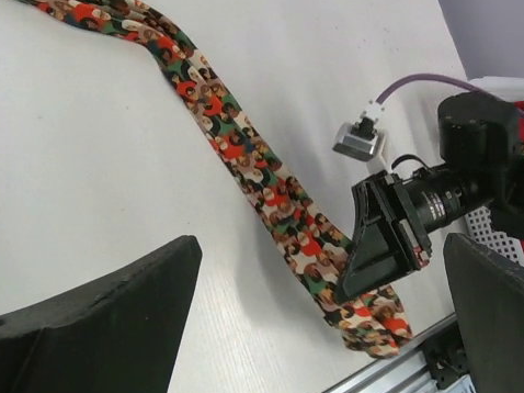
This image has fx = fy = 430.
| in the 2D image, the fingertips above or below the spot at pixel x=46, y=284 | above |
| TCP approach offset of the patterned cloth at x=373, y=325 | 9 cm |
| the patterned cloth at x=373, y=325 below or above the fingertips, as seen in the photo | below |
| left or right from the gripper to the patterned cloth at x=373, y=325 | right |
